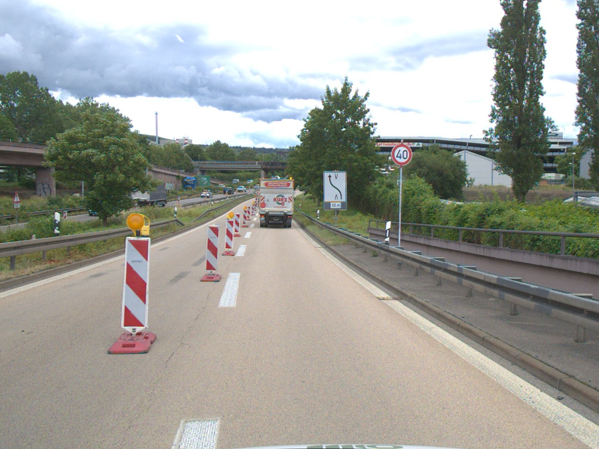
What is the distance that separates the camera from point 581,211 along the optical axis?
30.7 m

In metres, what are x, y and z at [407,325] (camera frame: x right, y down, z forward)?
(1.61, 1.44, 8.99)

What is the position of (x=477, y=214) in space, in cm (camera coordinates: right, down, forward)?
(690, -37, 2310)

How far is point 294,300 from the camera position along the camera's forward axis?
37.8 ft

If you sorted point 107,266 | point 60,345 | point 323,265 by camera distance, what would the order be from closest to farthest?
point 60,345 → point 107,266 → point 323,265

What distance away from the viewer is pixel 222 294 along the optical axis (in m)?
12.2

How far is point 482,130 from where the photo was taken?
6519 centimetres

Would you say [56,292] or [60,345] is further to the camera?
[56,292]

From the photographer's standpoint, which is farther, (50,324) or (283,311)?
(283,311)

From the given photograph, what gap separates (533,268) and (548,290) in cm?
235

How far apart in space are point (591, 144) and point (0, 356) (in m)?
64.7

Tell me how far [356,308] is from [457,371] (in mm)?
4325

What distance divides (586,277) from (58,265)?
12.9 meters

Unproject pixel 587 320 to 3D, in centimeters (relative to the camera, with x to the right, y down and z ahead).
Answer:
(305, 98, 631)

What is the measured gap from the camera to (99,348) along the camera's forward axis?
7277mm

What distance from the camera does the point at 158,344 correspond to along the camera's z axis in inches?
297

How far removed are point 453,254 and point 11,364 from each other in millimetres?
11022

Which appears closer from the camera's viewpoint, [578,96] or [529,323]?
[529,323]

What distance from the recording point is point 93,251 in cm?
1907

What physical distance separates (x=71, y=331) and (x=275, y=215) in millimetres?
35997

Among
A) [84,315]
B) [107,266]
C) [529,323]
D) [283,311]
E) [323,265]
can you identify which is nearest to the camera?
[529,323]

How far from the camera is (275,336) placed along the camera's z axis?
8.09 metres

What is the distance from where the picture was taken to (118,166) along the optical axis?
137ft
